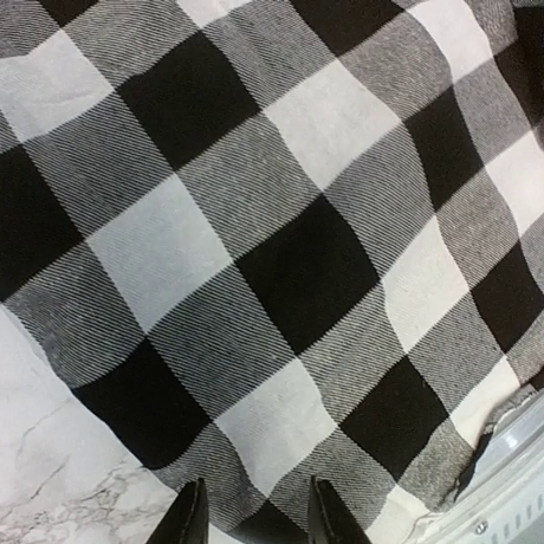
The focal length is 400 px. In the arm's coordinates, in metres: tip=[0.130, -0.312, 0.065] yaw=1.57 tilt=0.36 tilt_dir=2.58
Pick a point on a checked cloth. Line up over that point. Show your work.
Checked cloth: at (287, 233)
Going straight down, the gripper lands at: (233, 424)
Offset right in the picture ~ 0.023 m
Offset up in the picture ~ 0.066 m
Picture right, in the arm's axes = (cos(yaw), sin(yaw)) = (cos(1.57), sin(1.57)) = (0.001, 1.000)
Picture up, in the arm's axes = (-sin(yaw), cos(yaw)) = (-1.000, 0.001)
Move = offset right * picture right + offset up * picture up = 0.023 * (0.001, 1.000) + 0.066 * (-1.000, 0.001) = (-0.066, 0.023) m
New position = tip + move = (0.130, -0.312) + (-0.066, 0.023) = (0.064, -0.289) m
Distance to move = sqrt((-0.066)**2 + 0.023**2) = 0.070 m
Lined up before the move (within 0.02 m)? 0.070 >= 0.02, so no
